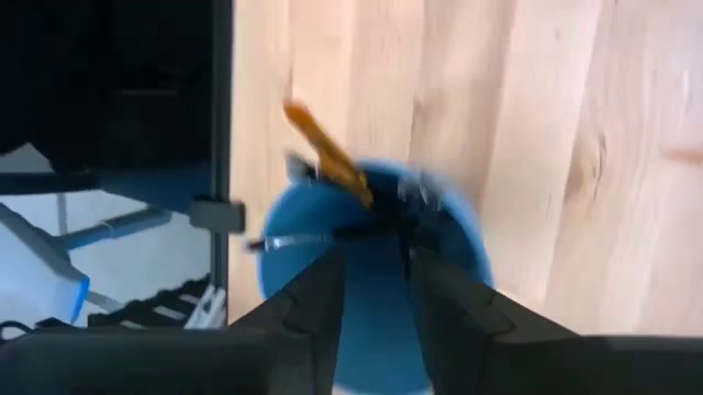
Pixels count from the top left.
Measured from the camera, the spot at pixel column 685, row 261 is 18.1 centimetres away.
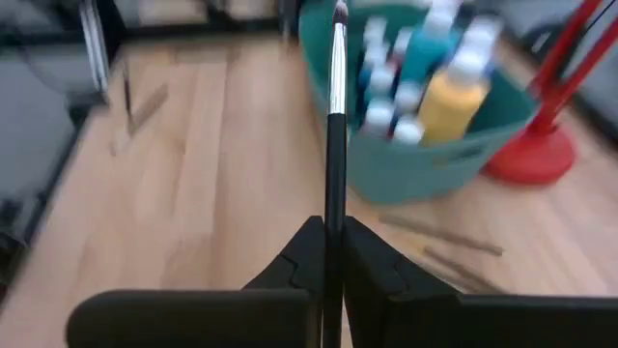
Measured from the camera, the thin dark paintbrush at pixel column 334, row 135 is 10.8 centimetres away.
